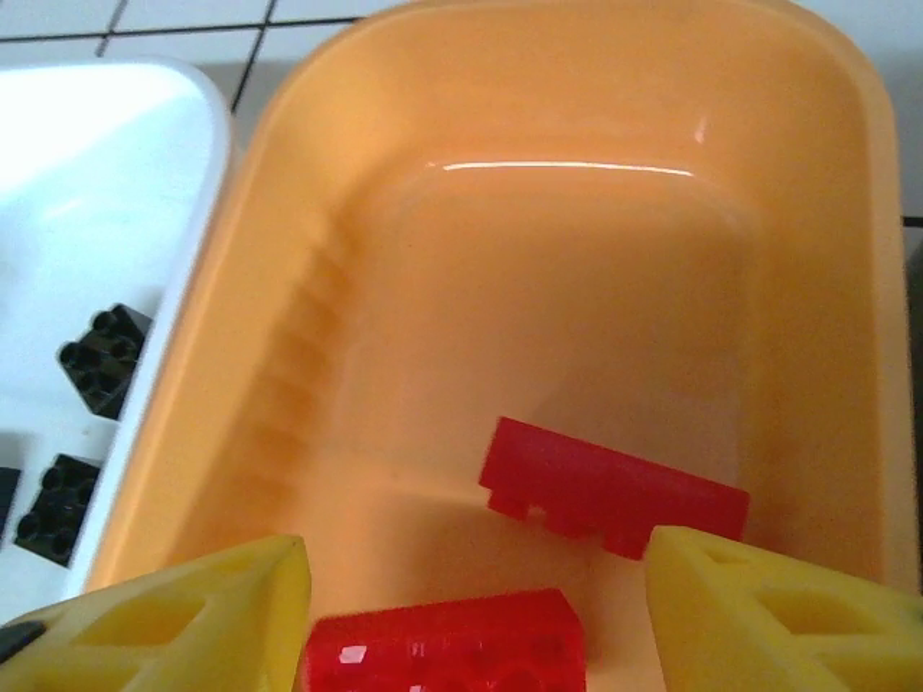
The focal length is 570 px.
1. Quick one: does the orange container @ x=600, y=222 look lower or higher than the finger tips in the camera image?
higher
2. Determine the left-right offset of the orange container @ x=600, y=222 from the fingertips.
46 mm right
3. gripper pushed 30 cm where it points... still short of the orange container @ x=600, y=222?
no
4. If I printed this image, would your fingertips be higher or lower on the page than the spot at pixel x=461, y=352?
lower
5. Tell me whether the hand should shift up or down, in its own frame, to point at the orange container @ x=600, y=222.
up
